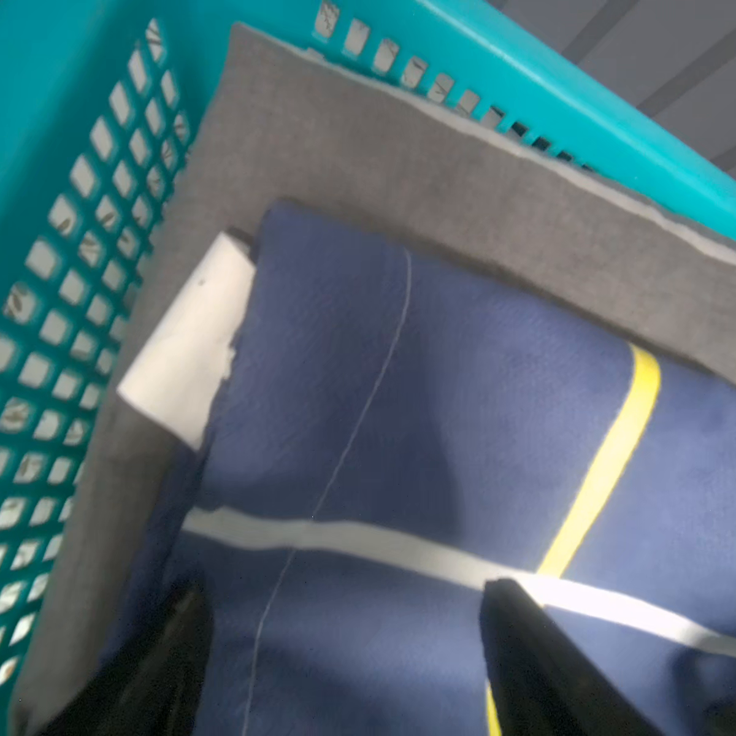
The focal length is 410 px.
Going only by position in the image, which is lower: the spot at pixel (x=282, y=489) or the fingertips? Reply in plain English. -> The fingertips are lower in the image.
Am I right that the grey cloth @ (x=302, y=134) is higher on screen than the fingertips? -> Yes.
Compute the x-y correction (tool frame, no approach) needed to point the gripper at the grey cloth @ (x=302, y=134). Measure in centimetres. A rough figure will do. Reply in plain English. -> I'd say 1 cm to the left and 9 cm up.
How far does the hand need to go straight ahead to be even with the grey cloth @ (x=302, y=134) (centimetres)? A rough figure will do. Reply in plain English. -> 5 cm along the approach axis.
